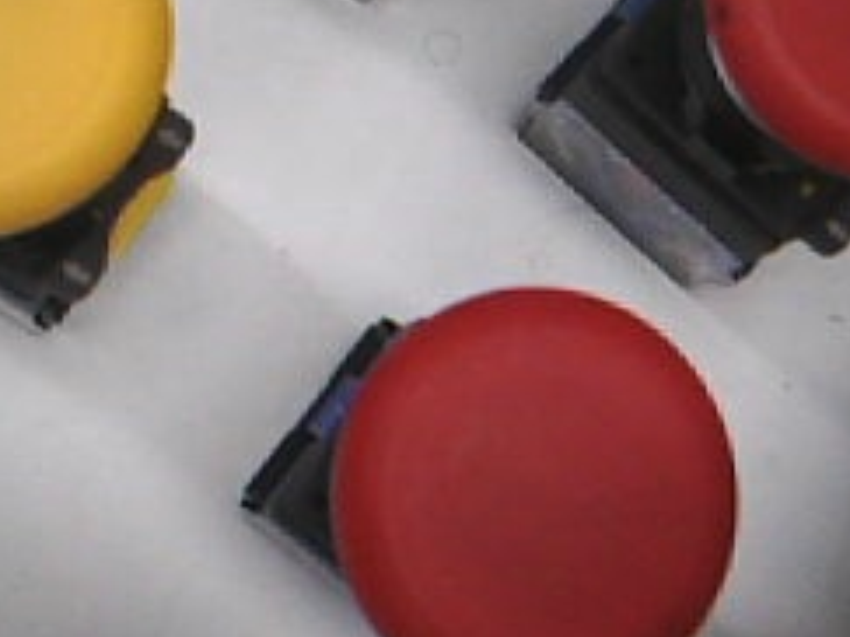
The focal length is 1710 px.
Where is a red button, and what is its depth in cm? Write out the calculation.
Pixel: (533, 456)
Endpoints: (334, 500), (732, 500)
Apparent size = 732 - 334 = 398 px
Real size ≈ 3.7 cm
Depth = focal length · real size / apparent size = 1710 · 3.7 / 398 = 15.9 cm
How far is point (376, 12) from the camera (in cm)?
24.1
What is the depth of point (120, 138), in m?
0.156
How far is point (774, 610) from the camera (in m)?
0.238
